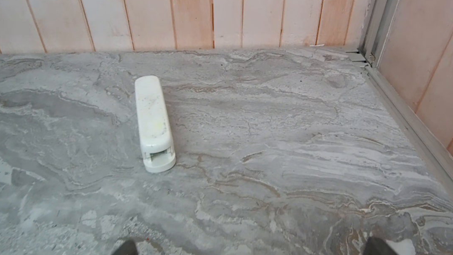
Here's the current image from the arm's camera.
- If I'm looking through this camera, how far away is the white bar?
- From the viewpoint of this photo, the white bar is 10.7 inches away.
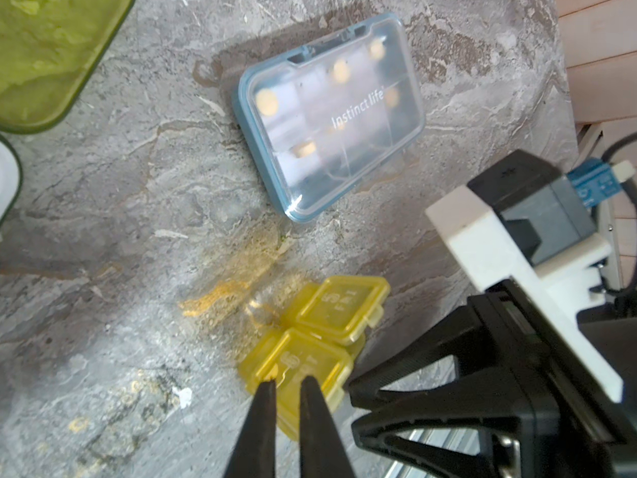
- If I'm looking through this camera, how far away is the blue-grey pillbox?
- From the viewpoint of this photo, the blue-grey pillbox is 6.2 inches away.
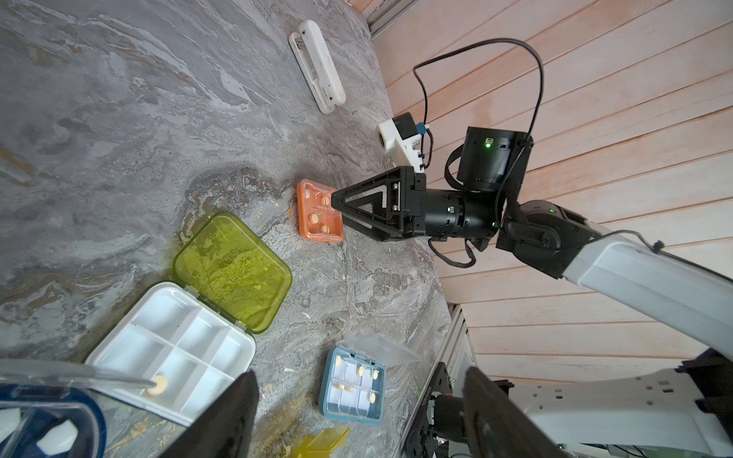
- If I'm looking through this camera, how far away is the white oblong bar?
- From the viewpoint of this photo, the white oblong bar is 13.9 inches away.
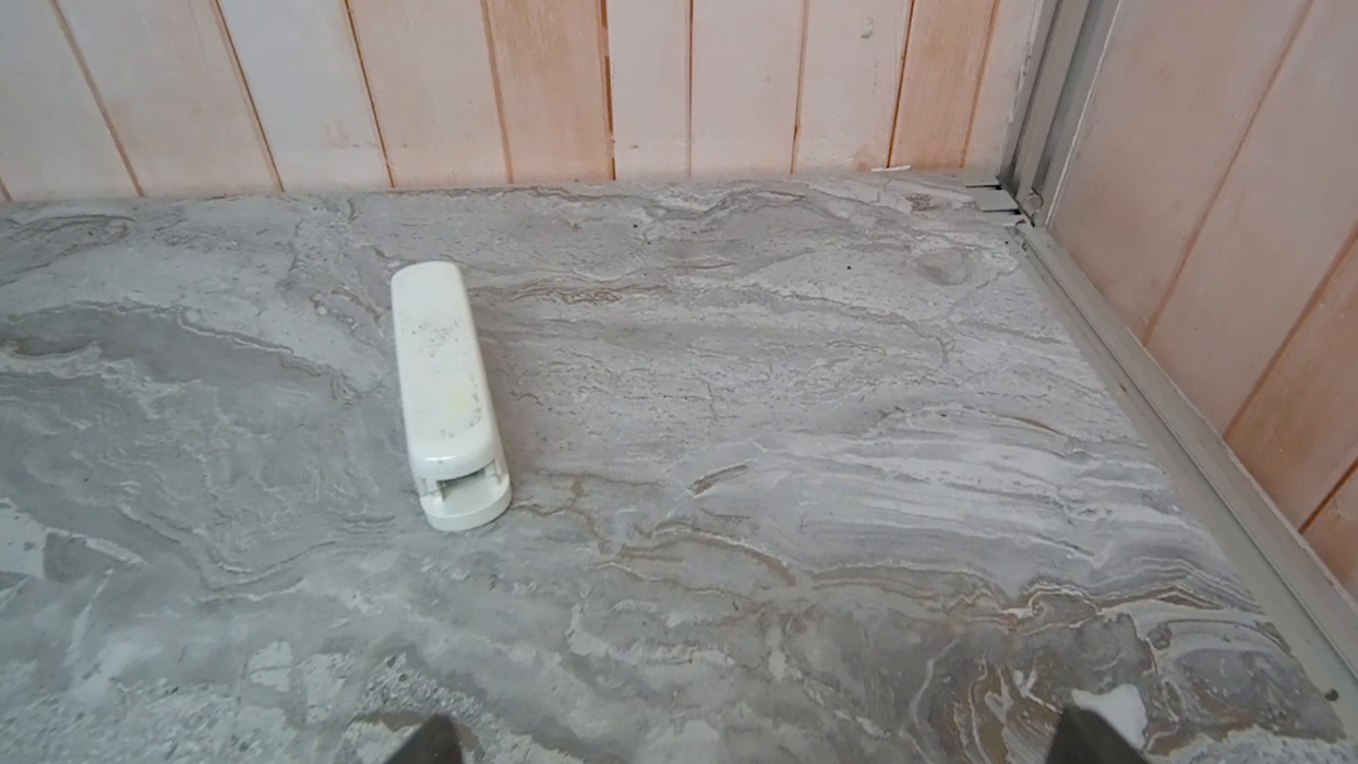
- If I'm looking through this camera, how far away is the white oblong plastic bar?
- From the viewpoint of this photo, the white oblong plastic bar is 10.2 inches away.
